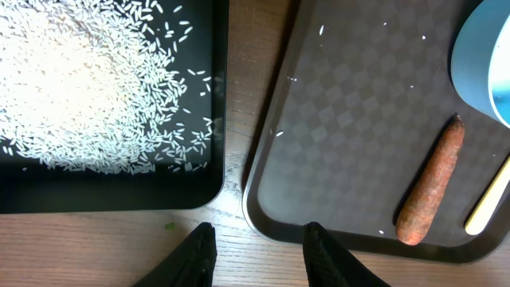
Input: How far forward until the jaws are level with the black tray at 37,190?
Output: I'd say 3.3 in.
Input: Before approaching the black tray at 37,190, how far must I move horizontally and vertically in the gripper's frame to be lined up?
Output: Go 6.4 in to the left and 1.7 in down.
